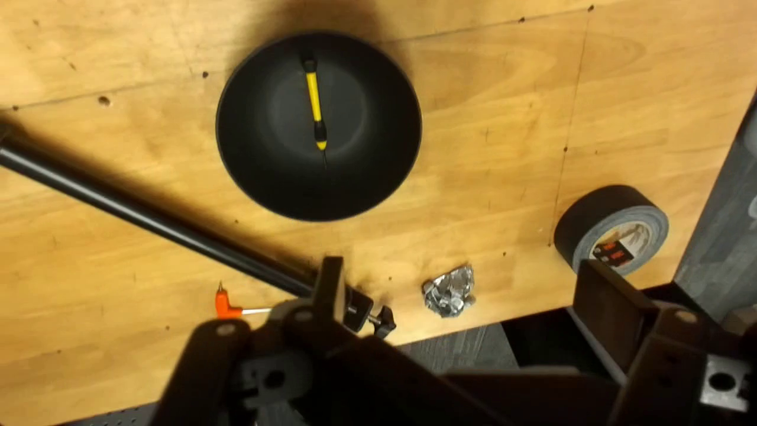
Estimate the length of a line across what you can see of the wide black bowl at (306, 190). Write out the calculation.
True size ≈ 16.6 cm
Edges: (220, 151), (418, 102)
Size in the image = √((418 − 220)² + (151 − 102)²) = 204 px
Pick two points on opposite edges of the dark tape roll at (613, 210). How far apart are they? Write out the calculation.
True size ≈ 12.0 cm
Edges: (571, 267), (647, 199)
Size in the image = √((647 − 571)² + (267 − 199)²) = 102 px
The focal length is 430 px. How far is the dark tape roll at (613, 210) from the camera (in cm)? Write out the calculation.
Depth = focal length × true size / size in the image = 430 × 12.0 / 102 = 50.6 cm
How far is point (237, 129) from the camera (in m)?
0.370
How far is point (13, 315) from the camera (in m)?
0.495
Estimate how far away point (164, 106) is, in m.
0.387
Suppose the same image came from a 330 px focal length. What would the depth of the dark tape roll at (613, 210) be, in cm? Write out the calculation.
Depth = focal length × true size / size in the image = 330 × 12.0 / 102 = 38.8 cm
